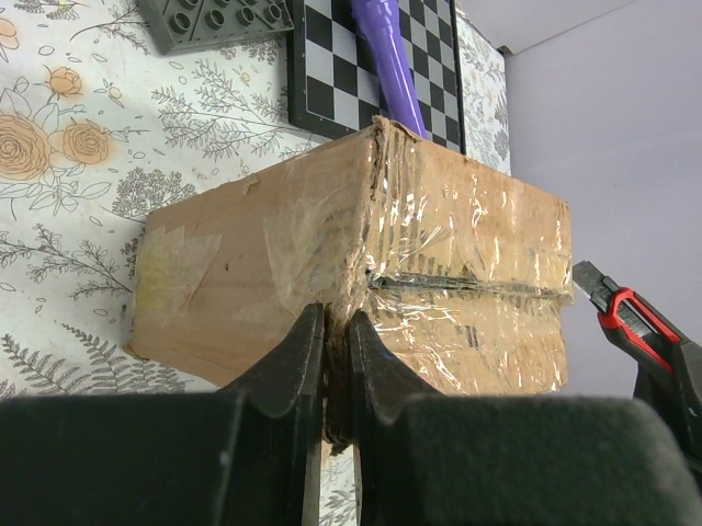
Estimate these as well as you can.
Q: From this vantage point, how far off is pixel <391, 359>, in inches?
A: about 3.8 inches
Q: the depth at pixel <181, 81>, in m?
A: about 0.329 metres
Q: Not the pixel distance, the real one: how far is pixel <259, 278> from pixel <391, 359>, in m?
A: about 0.087 metres
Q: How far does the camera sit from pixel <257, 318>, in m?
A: about 0.168 metres
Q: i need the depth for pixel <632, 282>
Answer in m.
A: about 0.682 metres
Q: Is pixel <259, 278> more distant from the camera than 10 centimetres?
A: yes
